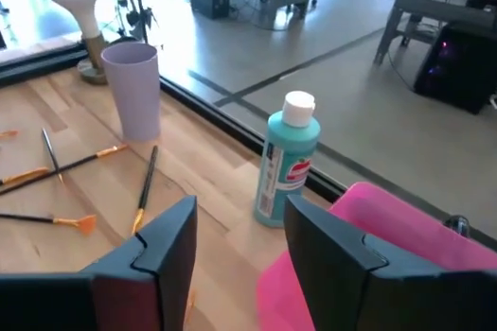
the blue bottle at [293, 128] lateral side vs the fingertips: Right
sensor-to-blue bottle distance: 0.282 m
